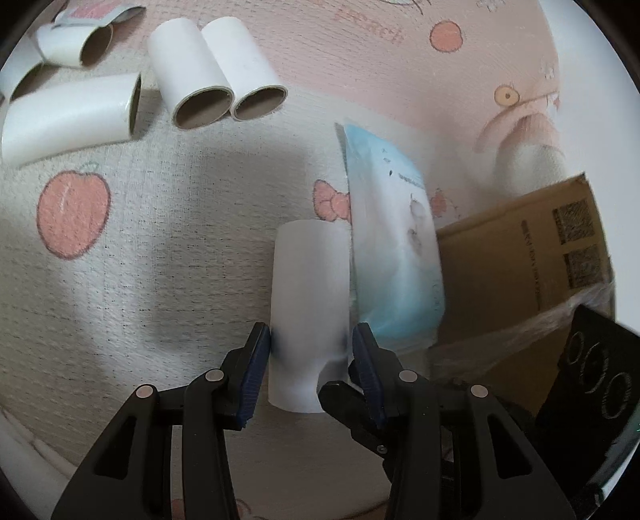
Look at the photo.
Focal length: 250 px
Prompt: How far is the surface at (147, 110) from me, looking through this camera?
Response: Somewhere near 12.1 centimeters.

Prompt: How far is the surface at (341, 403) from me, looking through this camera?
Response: Somewhere near 9.5 centimeters.

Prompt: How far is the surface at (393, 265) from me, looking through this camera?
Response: Somewhere near 17.4 centimeters.

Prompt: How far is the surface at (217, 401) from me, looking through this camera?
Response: Somewhere near 6.7 centimeters.

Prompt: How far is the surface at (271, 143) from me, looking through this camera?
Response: Somewhere near 17.4 centimeters.

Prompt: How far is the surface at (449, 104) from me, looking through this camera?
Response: Somewhere near 29.1 centimeters.

